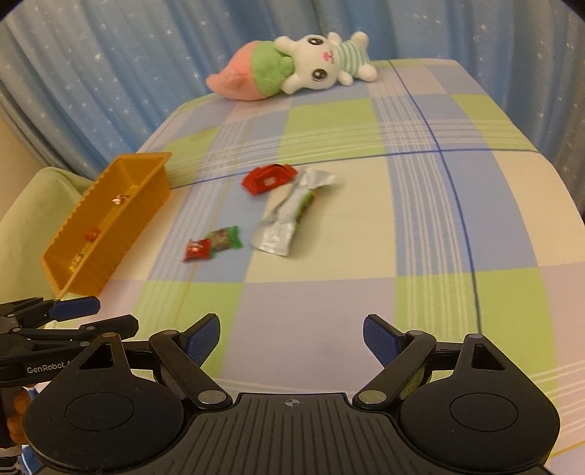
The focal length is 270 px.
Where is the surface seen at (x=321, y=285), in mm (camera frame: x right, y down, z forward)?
(28, 30, 247)

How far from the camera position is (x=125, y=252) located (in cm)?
36.7

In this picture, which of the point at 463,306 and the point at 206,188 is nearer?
the point at 463,306

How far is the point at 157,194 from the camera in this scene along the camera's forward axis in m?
0.388

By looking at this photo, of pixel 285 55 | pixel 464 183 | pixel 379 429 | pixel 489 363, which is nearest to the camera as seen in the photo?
pixel 379 429

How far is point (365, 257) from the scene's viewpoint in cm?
25.0

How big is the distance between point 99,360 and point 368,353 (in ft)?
0.609

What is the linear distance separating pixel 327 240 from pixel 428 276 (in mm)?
106

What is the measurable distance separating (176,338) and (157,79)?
0.957 metres

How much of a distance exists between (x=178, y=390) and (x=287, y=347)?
17.0 centimetres

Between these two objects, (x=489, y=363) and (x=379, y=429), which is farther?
(x=489, y=363)

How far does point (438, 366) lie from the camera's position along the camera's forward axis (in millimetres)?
79

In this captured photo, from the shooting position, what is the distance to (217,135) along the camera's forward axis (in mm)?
487

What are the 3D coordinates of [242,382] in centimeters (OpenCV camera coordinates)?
(-4.3, 11.2, 21.5)

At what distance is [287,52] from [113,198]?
45.5 centimetres

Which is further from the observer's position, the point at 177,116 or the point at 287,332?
the point at 177,116

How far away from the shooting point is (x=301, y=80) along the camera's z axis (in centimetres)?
45.7

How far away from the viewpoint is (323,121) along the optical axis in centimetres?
40.3

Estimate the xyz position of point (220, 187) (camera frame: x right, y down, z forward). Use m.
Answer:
(-0.103, -0.096, 0.381)

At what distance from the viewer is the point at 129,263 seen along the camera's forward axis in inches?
13.93

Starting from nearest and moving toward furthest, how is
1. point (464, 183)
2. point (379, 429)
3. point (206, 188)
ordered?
point (379, 429) → point (464, 183) → point (206, 188)

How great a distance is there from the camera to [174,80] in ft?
2.317

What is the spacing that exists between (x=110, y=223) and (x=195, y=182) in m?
0.155
